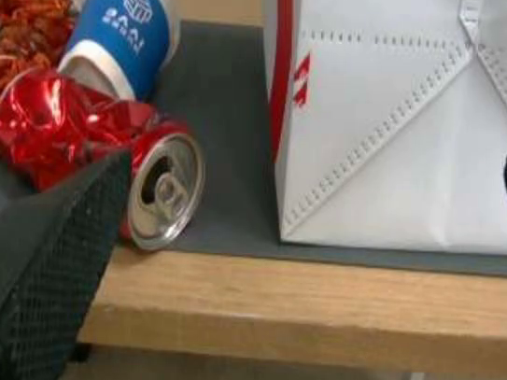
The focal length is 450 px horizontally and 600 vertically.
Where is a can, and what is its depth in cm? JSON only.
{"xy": [125, 36], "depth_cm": 35.6}
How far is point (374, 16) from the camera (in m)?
0.223
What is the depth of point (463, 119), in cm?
24.6
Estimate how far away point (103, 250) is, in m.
0.102
